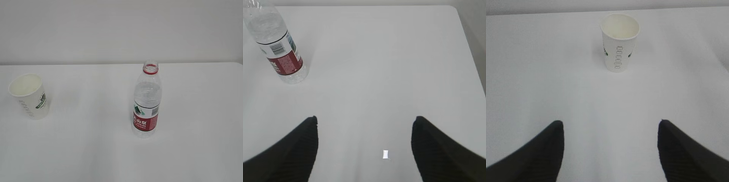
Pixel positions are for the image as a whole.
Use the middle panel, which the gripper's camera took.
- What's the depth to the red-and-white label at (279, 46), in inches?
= 13.7
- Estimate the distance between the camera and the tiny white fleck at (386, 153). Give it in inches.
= 12.7
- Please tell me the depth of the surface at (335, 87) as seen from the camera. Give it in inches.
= 16.5
